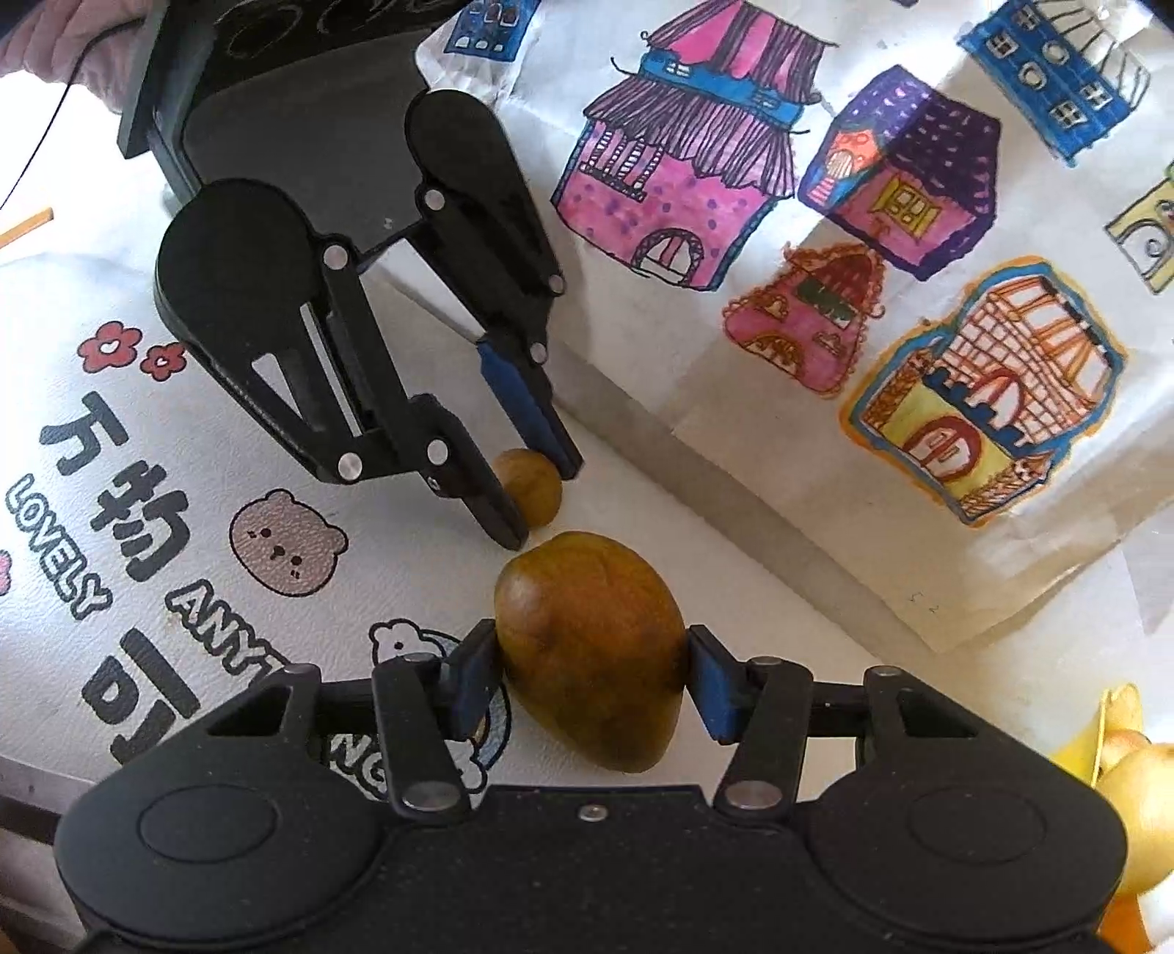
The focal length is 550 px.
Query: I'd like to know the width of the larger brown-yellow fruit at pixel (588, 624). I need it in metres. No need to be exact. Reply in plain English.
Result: In reality, the larger brown-yellow fruit at pixel (588, 624) is 0.04 metres wide.
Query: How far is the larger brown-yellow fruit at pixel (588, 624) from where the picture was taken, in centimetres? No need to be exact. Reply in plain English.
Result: The depth of the larger brown-yellow fruit at pixel (588, 624) is 12 centimetres.
